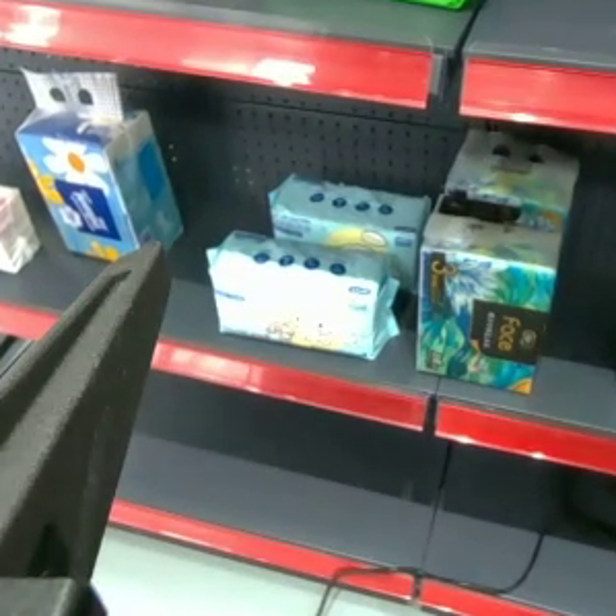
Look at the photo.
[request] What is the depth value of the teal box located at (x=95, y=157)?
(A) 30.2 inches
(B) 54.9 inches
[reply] A
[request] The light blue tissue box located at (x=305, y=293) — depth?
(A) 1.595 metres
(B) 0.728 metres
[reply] B
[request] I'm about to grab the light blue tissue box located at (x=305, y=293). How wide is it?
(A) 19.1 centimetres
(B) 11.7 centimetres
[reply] B
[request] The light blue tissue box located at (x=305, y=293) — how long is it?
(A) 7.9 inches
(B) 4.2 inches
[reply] A
